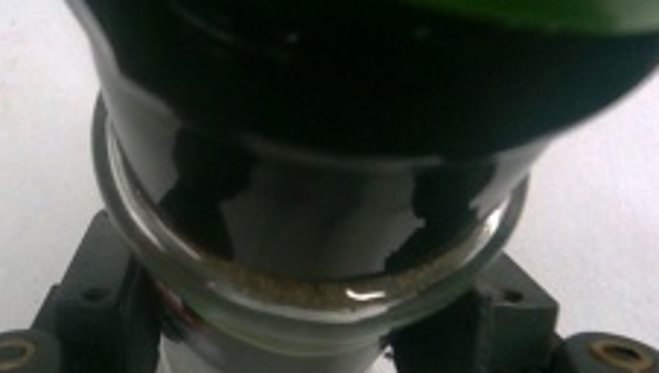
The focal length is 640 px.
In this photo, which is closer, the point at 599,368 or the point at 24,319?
the point at 599,368

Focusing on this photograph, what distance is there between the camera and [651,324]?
0.145 meters

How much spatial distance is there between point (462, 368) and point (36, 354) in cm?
4.9

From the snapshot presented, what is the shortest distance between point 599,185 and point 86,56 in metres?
0.131

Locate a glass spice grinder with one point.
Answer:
(360, 50)

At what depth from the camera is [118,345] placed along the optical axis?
0.066 meters

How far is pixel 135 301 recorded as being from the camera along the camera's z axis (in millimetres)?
72

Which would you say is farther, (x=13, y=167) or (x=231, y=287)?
(x=13, y=167)

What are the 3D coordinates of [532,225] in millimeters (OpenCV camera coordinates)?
(45, 9, 154)

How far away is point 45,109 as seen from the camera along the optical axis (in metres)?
0.151

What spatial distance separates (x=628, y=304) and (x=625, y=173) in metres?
0.034

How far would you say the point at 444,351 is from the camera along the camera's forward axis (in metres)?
0.084

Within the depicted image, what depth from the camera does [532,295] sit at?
0.078m

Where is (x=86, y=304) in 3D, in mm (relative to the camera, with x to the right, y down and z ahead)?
(-27, 13, 66)

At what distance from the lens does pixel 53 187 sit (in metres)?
0.140

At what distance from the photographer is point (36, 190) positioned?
0.457ft

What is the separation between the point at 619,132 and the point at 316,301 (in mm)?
137

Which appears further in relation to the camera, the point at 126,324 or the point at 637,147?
the point at 637,147
